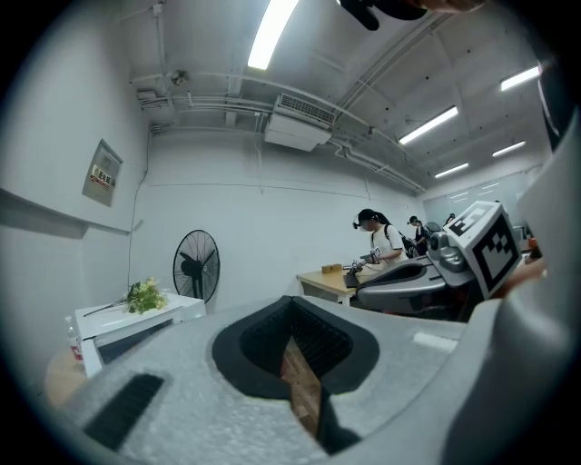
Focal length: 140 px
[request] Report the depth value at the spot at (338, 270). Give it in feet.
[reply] Approx. 6.4ft
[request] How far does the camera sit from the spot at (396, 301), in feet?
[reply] Approx. 0.4ft
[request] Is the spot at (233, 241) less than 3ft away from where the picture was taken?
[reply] Nope
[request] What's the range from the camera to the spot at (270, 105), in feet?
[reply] Approx. 5.0ft
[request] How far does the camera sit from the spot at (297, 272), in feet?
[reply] Approx. 6.7ft
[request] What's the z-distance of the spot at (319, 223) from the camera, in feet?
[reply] Approx. 7.6ft
